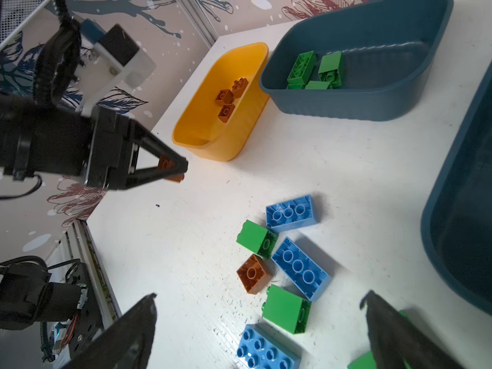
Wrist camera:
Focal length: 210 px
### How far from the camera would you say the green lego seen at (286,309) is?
21 centimetres.

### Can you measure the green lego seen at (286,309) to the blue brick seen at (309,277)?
4 centimetres.

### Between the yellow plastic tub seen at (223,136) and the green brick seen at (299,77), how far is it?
17 centimetres.

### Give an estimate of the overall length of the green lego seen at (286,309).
5 centimetres.

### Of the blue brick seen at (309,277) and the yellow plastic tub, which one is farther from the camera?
The yellow plastic tub.

